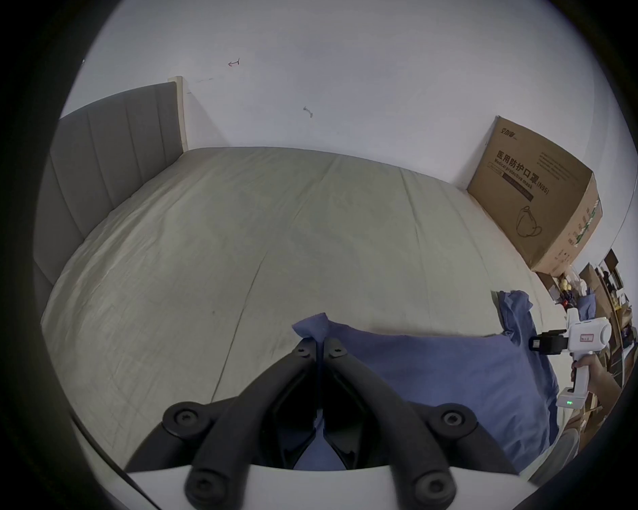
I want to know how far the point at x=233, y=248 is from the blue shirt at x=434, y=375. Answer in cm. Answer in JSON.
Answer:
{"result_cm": 36}
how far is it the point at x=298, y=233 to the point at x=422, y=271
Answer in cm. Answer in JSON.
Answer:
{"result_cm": 25}
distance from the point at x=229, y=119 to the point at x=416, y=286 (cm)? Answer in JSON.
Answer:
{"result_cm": 93}
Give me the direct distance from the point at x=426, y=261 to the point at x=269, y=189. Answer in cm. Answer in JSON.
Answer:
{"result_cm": 40}
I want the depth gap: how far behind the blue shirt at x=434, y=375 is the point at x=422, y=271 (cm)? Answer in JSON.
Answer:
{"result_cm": 14}
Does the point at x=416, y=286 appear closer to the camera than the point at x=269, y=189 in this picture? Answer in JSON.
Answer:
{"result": true}
